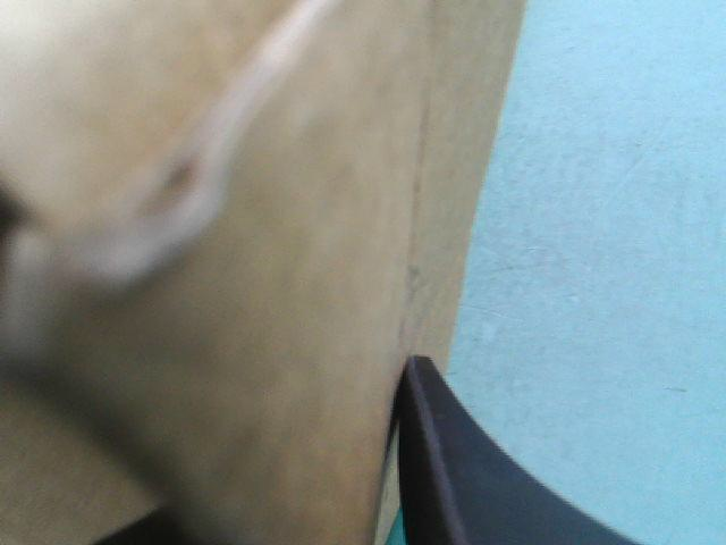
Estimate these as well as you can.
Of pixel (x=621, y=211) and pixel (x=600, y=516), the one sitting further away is pixel (x=621, y=211).
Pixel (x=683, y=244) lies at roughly 23cm from the camera.
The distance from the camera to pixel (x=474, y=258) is 24cm.
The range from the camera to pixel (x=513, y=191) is 25cm.
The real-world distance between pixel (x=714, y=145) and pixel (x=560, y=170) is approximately 7cm.
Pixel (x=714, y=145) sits 26cm from the camera.
